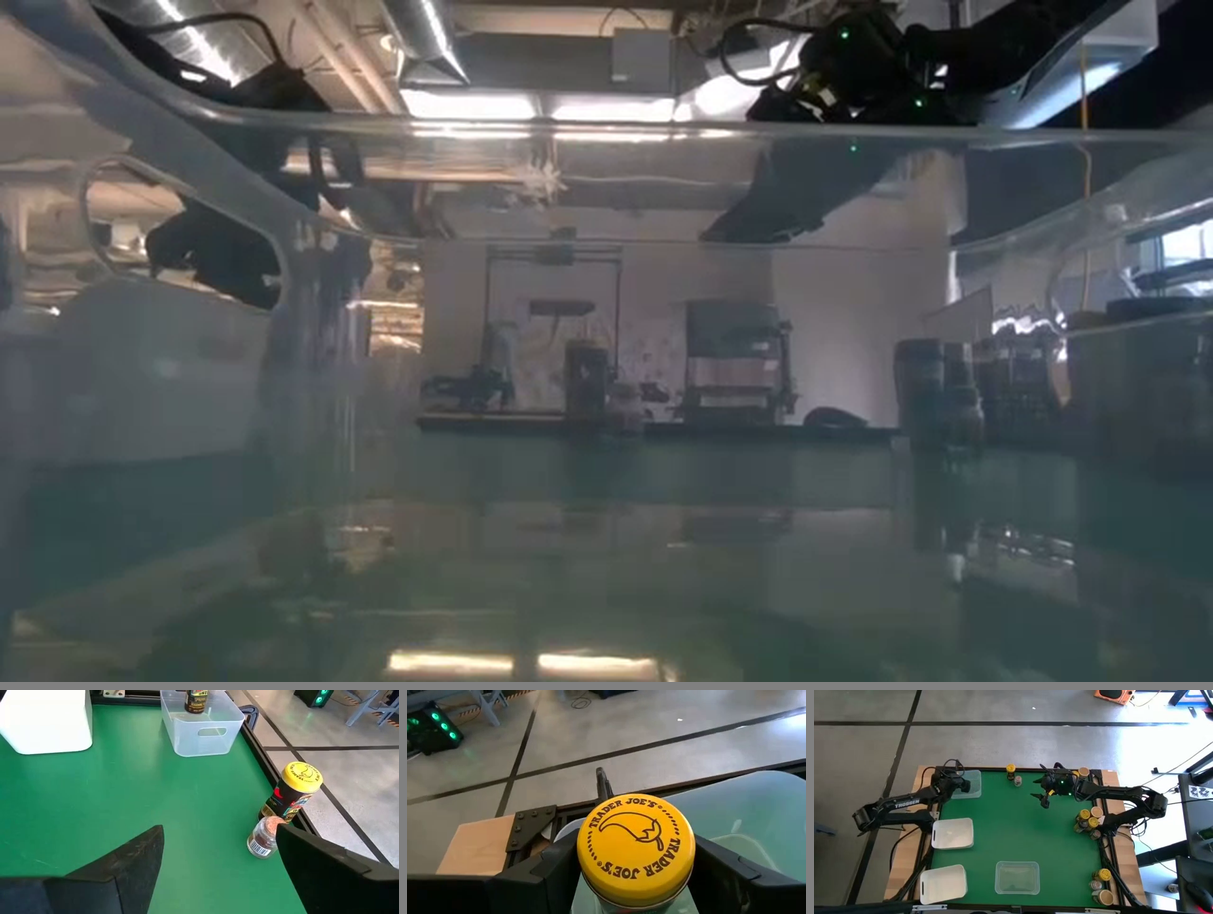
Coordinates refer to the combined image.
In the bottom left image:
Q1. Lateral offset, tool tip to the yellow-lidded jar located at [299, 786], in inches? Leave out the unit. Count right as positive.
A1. +4.4

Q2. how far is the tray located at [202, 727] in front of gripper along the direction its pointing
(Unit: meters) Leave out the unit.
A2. 0.292

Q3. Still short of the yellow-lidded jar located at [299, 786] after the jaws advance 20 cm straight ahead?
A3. No.

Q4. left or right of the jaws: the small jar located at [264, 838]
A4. right

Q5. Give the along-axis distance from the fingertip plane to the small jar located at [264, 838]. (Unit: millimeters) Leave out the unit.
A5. 133

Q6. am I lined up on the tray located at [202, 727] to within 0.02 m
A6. No.

